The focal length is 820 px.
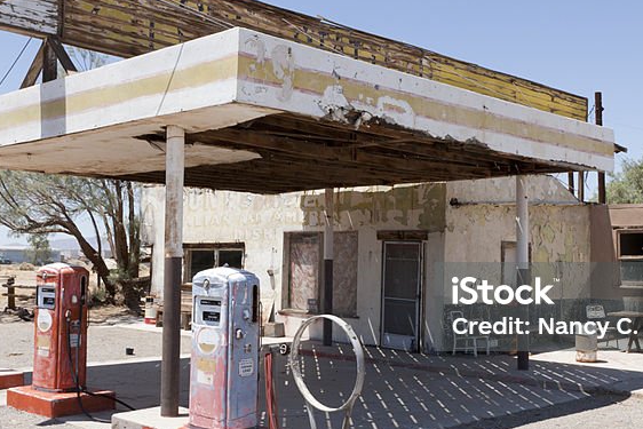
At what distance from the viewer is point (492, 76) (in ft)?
49.7

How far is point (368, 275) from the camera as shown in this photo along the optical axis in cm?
1662

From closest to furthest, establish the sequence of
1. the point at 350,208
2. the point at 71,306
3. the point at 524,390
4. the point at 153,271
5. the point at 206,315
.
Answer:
1. the point at 206,315
2. the point at 71,306
3. the point at 524,390
4. the point at 350,208
5. the point at 153,271

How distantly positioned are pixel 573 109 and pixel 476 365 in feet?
21.2

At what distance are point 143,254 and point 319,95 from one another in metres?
24.2

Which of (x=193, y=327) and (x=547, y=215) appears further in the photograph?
(x=547, y=215)

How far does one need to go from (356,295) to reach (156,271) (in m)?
7.90

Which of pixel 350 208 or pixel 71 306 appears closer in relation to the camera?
pixel 71 306

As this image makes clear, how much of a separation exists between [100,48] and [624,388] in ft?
27.7

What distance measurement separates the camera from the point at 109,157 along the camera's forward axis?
11588 millimetres

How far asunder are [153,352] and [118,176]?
3513mm

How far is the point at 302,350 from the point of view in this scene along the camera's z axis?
631 inches

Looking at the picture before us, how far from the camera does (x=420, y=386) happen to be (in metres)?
11.8

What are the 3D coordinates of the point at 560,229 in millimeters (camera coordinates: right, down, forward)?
(5304, 324, 18354)

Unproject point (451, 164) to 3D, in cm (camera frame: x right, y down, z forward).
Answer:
(199, -78, 1261)

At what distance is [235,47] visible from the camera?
7.14 m

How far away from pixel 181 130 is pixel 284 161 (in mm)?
4334

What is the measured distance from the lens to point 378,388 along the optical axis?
11.5m

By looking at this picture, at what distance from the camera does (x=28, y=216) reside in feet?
88.0

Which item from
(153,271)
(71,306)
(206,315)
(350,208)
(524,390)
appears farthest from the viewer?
(153,271)

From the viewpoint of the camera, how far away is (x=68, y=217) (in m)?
26.7

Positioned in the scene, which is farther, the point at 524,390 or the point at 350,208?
the point at 350,208

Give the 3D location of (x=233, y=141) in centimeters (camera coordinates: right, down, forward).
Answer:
(-106, -89, 995)
